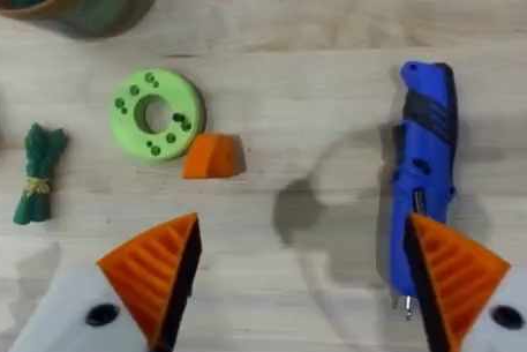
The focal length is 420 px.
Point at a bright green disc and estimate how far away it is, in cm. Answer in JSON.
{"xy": [151, 84], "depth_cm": 39.7}
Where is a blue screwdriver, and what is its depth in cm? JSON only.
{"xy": [424, 134], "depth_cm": 35.4}
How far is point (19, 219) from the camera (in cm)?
41.4
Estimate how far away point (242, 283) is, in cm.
42.2
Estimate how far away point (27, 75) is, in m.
0.433
